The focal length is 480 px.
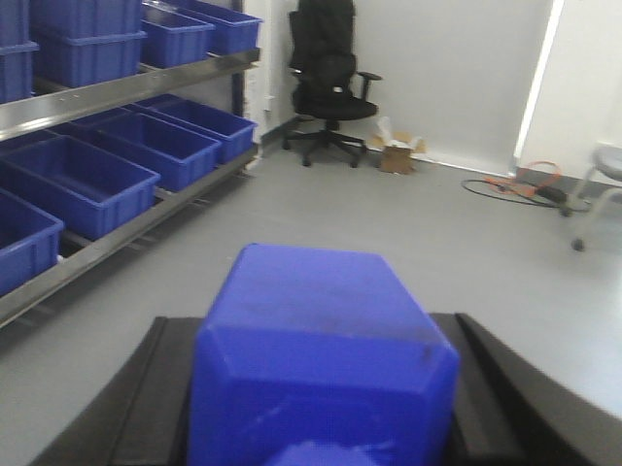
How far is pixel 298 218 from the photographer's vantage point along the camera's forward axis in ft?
8.127

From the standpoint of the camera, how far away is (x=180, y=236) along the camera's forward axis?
2216mm

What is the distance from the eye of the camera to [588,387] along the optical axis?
1.562m

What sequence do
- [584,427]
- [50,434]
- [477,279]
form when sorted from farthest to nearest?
[477,279] > [50,434] > [584,427]

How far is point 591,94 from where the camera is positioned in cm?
287.9

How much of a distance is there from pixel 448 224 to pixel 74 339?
72.23 inches

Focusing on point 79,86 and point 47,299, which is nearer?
point 79,86

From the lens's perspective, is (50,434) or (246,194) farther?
(246,194)

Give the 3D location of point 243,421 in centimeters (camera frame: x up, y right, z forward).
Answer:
(-3.0, -1.0, 7.1)

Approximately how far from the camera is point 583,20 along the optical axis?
2773 millimetres

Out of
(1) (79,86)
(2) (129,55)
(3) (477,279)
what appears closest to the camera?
(1) (79,86)

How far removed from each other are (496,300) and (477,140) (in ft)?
5.197

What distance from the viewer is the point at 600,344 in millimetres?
1766

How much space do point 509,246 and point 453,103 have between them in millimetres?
1224

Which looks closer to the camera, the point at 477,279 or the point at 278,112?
the point at 477,279

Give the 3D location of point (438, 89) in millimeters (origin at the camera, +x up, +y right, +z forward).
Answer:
(851, 858, 3221)

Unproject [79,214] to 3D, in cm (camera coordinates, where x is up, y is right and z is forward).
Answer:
(0.8, -80.0, 166.6)

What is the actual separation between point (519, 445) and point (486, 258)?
7.658ft

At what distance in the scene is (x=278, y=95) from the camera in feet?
10.924

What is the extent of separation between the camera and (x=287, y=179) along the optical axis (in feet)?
9.707

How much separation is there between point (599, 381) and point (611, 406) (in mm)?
108

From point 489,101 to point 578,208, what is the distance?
86.8 centimetres

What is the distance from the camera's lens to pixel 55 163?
1.960m
